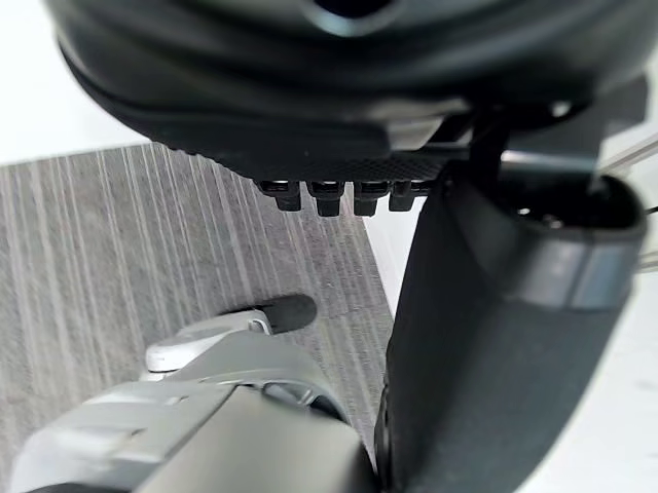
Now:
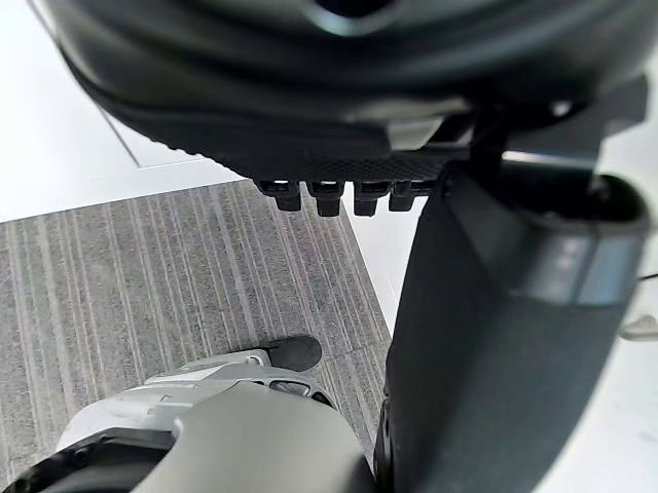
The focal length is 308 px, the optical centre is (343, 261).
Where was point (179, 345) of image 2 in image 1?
[173, 298]
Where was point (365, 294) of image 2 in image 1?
[364, 256]
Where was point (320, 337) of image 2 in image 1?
[316, 297]
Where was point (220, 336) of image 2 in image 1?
[214, 291]
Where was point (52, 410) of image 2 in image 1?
[48, 356]
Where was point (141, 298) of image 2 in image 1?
[135, 249]
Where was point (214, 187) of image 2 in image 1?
hidden
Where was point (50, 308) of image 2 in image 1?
[45, 255]
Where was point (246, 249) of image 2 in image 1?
[242, 204]
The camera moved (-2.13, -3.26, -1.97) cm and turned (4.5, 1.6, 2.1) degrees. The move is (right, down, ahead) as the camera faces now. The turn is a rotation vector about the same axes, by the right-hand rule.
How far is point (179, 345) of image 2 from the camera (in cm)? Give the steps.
In image 1: (173, 298)
Lens distortion: small
Without the rotation = (173, 298) rotated by (-4.5, -1.6, -2.1) degrees = (161, 330)
Shift in x = 161 - 179 = -18 px
Pixels from centre = 161 - 343 = -182 px
Depth = (focal length * move right - pixels from centre * move ahead) / shift = (308 * (-2.13) - (-182) * (-1.97)) / (-18) = (-656.04 - 358.54) / (-18) = -1014.58 / (-18) = 56.4 cm
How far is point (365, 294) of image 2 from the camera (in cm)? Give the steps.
In image 1: (364, 256)
Lens distortion: small
Without the rotation = (364, 256) rotated by (-4.5, -1.6, -2.1) degrees = (356, 280)
Shift in y = 280 - 294 = -14 px
Pixels from centre = 280 - 261 = 19 px
Depth = (focal length * move down - pixels from centre * move ahead) / shift = (308 * (-3.26) - 19 * (-1.97)) / (-14) = (-1004.08 - (-37.43)) / (-14) = -966.65 / (-14) = 69.0 cm
